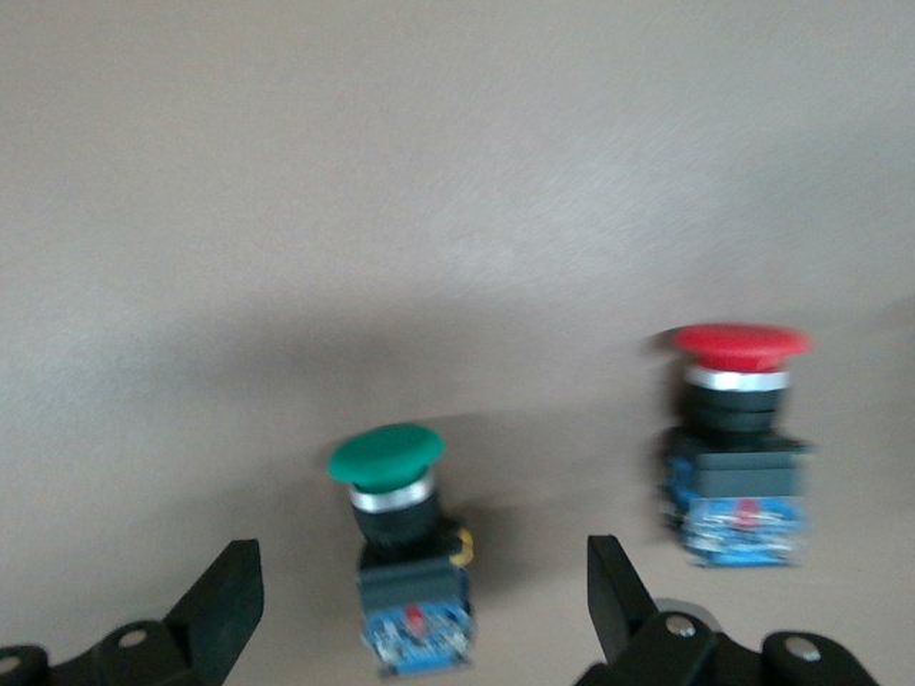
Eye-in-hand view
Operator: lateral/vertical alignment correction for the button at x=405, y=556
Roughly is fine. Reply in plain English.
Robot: About 7 mm to the left and 8 mm down.
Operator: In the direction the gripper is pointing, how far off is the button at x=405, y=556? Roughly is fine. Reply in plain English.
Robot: 10 mm more.
